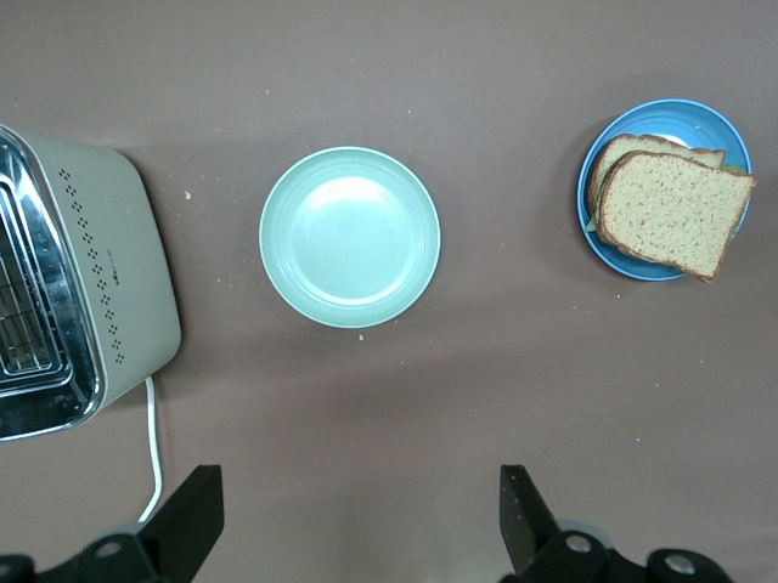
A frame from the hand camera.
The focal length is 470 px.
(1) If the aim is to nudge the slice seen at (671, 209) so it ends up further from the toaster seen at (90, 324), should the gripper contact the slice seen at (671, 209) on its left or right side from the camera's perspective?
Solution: left
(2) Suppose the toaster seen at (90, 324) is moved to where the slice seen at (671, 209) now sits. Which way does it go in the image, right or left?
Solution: right
